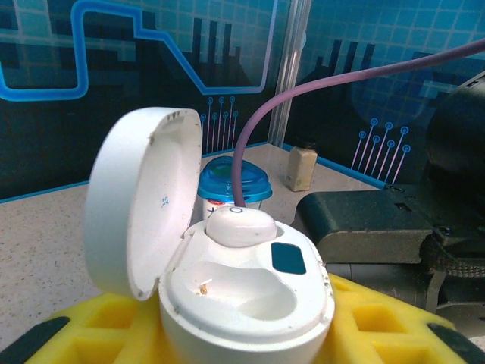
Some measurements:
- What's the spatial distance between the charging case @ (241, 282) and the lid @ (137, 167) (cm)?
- 3.5 centimetres
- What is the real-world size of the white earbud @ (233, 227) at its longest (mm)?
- 20 millimetres
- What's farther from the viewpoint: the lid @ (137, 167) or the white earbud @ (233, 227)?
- the white earbud
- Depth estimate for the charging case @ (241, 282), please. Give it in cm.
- 6.5 centimetres
